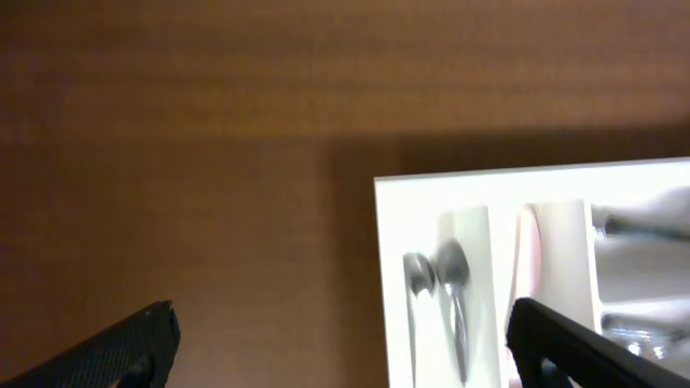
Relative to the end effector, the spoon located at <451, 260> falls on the right.
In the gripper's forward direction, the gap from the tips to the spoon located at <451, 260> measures 19.6 centimeters.
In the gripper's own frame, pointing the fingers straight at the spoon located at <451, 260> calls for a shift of 9.8 centimeters right and 12.6 centimeters down.
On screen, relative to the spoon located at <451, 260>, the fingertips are lower.
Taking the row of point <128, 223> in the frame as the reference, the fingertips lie below it.
